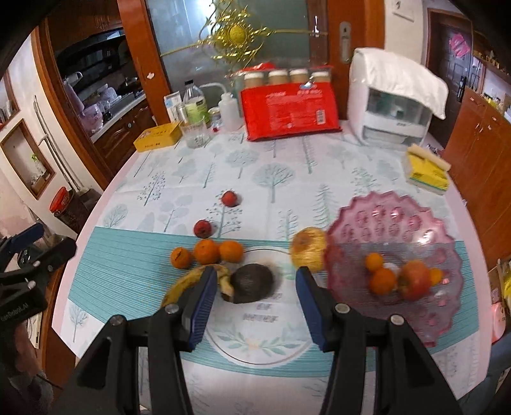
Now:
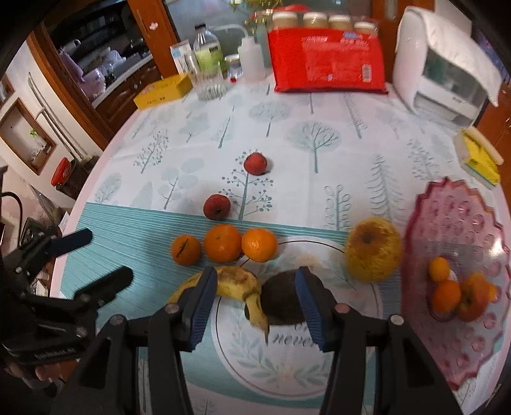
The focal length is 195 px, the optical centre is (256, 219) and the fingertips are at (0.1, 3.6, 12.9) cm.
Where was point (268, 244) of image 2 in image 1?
[235, 249]
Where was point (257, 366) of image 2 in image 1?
[232, 339]
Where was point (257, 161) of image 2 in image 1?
[231, 197]
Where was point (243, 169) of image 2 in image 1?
[221, 202]
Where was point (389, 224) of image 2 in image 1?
[318, 230]
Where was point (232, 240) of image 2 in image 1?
[212, 248]
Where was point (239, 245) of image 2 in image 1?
[217, 252]
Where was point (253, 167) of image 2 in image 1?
[228, 201]
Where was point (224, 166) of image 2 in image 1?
[207, 201]
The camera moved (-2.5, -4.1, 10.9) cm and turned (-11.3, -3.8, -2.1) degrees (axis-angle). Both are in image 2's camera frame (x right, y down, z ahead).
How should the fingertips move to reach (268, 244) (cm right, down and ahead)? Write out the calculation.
Same point in image 1: (235, 249)
Lens distortion: small
With the camera's turn undone = (235, 249) rotated by (11.3, 3.8, 2.1) degrees = (248, 210)
Parallax in y = 210 − 244 = -34 px
Pixels from centre = 210 − 219 = -9 px
Depth = (focal length × move down − pixels from centre × move ahead) / parallax = (195 × (-4.1) − (-9) × 10.9) / (-34) = (-799.5 − (-98.1)) / (-34) = -701.4 / (-34) = 20.6 cm
Right of the camera = (x − centre x) × depth / focal length = (268 − 256) × 20.6 / 195 = 1.3 cm
Down from the camera = (y − centre y) × depth / focal length = (244 − 219) × 20.6 / 195 = 2.6 cm
Offset = (right, down, depth) − fingertips = (1.3, 2.6, 20.6) − (0.1, 3.6, 12.9) = (1.2, -1.0, 7.7) cm
Between the fingers? no
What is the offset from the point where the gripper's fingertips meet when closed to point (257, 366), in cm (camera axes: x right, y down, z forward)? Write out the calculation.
Same point in image 1: (232, 339)
Lens distortion: too large to triangulate
Depth ≈ 17.6 cm
Right of the camera ≈ 0.1 cm
Down from the camera ≈ 16.7 cm
Offset = (right, down, depth) − fingertips = (0.1, 16.7, 17.6) − (0.1, 3.6, 12.9) = (0.0, 13.1, 4.7) cm
Between the fingers? no
